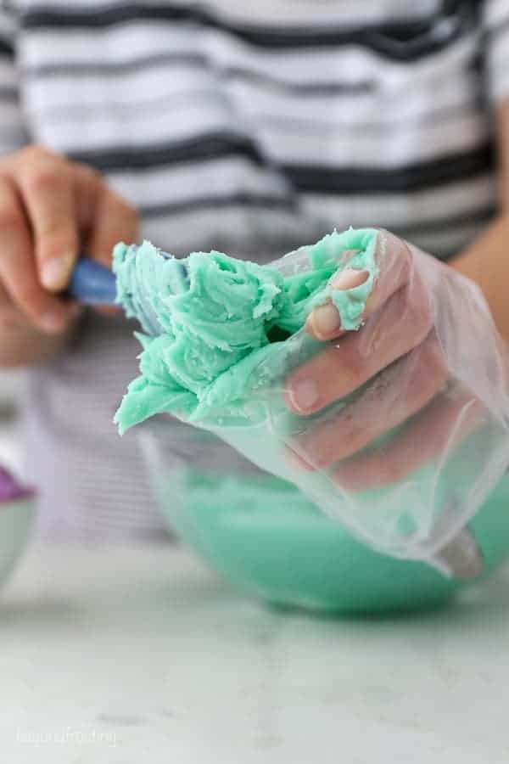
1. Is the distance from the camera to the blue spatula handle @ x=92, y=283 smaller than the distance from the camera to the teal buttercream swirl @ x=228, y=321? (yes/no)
No.
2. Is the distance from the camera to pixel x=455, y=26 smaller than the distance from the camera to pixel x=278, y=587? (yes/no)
No.
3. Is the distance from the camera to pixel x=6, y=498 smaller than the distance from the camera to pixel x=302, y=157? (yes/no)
Yes.
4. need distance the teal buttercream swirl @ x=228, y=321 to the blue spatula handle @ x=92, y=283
Approximately 10.4 inches.
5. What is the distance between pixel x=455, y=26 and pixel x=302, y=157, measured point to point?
Approximately 6.0 inches.
